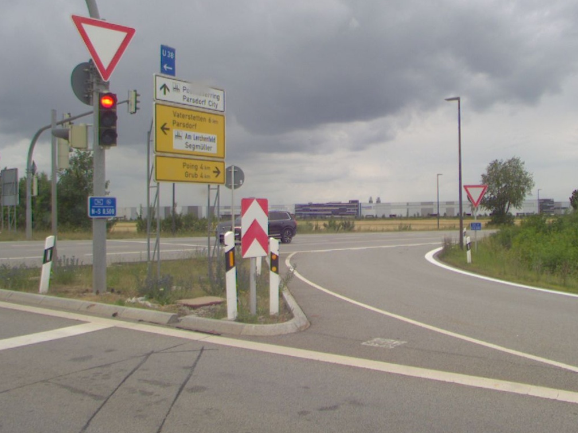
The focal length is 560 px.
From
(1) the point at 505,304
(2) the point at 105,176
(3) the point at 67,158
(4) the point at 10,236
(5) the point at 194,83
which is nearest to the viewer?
(1) the point at 505,304

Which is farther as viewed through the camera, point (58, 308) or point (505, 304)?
point (505, 304)

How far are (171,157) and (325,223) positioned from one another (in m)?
48.1

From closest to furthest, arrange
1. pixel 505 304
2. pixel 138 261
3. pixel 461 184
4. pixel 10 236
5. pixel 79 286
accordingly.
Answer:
1. pixel 505 304
2. pixel 79 286
3. pixel 138 261
4. pixel 461 184
5. pixel 10 236

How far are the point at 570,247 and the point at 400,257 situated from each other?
6.74 meters

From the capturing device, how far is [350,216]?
6377 centimetres

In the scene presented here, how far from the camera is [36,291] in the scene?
10.1 metres

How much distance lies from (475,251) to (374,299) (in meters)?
12.9

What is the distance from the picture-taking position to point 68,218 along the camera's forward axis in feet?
137

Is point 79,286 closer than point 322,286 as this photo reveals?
Yes

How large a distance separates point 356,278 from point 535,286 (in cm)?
457

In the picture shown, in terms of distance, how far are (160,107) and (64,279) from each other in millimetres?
3988

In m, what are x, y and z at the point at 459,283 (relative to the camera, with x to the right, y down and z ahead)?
(4.18, 1.60, 13.54)

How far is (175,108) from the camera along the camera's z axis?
1293 centimetres

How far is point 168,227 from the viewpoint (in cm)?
4489

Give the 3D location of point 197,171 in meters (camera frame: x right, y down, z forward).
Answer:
(-2.11, -1.02, 13.42)

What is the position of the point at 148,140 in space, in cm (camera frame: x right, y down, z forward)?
(-308, -163, 1280)

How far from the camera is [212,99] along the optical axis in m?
13.7

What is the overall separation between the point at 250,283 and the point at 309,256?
1136 centimetres

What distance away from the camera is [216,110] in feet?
45.6

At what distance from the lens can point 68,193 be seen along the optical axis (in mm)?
40256

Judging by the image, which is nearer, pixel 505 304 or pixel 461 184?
pixel 505 304

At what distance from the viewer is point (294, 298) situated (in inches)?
380
